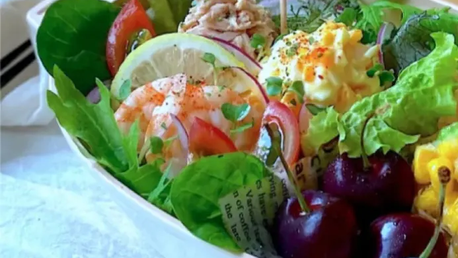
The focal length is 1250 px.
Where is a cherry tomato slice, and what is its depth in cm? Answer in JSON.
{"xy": [124, 32], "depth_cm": 43.0}
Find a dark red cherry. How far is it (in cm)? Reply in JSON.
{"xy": [372, 182], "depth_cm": 36.5}
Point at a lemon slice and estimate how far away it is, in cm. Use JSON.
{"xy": [172, 60], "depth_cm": 40.9}
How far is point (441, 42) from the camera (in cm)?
39.5
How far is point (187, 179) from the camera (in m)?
0.352
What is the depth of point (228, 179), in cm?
35.8
